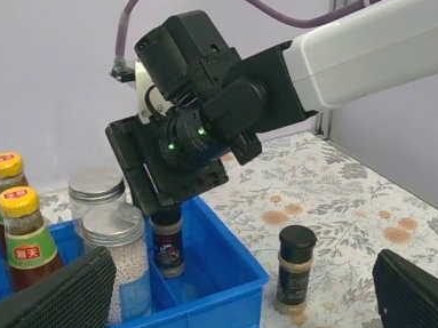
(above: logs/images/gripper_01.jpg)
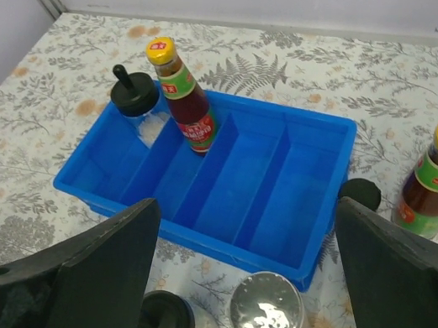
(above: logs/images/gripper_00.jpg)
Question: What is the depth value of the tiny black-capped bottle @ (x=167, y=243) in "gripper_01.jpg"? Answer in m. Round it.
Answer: 0.59

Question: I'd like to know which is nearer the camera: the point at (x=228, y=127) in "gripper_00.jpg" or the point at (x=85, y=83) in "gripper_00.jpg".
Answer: point at (x=228, y=127) in "gripper_00.jpg"

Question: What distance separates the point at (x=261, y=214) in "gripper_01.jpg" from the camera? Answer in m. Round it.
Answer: 0.76

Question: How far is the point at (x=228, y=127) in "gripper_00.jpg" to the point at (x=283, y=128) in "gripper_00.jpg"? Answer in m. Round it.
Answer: 0.08

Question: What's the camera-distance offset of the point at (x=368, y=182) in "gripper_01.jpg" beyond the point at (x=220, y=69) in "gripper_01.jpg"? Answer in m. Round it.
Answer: 0.43

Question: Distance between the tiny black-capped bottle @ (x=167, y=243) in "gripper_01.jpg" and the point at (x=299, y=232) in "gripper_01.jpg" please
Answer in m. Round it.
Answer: 0.16

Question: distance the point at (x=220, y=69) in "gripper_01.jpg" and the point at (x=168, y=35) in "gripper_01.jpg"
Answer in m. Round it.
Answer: 0.05

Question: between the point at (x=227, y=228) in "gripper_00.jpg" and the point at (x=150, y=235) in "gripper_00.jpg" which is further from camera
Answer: point at (x=227, y=228) in "gripper_00.jpg"

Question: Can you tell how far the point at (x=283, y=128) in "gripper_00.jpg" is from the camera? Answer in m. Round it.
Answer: 0.48

